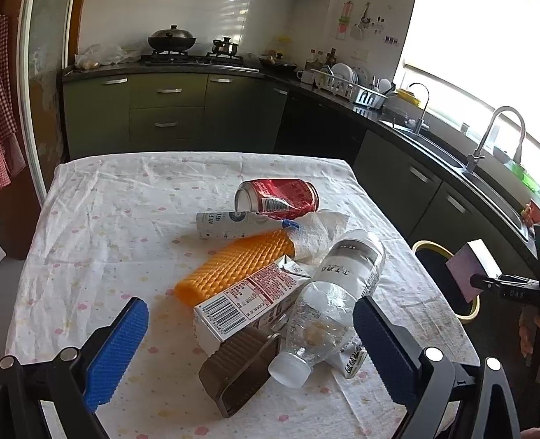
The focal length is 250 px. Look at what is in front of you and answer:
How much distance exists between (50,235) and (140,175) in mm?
177

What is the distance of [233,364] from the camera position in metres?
0.145

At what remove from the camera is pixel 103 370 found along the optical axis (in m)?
0.059

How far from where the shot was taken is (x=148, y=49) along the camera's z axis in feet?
4.457

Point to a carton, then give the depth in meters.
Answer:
[250, 304], 0.198 meters

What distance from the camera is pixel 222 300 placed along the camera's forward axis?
195mm

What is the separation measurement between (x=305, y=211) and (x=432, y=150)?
3.566 ft

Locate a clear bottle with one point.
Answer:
(327, 302)

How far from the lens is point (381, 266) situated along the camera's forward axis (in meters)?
0.243

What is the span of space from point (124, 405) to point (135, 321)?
0.135 m

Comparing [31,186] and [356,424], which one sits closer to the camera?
[356,424]

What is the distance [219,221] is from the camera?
11.72 inches

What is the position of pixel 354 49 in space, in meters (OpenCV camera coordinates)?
(0.631, -1.213, 1.446)

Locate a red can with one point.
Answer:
(278, 195)

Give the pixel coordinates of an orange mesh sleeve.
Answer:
[233, 267]

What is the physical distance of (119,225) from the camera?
0.293 m

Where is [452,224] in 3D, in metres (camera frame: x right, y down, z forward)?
(0.662, 0.007, 0.739)

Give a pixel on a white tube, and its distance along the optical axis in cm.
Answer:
(233, 225), 29.9 cm

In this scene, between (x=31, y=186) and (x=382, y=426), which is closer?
(x=382, y=426)

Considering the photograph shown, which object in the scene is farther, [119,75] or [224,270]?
[119,75]

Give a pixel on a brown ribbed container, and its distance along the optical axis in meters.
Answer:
(239, 370), 0.140 meters

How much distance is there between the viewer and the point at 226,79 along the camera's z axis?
4.570 ft

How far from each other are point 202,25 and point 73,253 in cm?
195.5
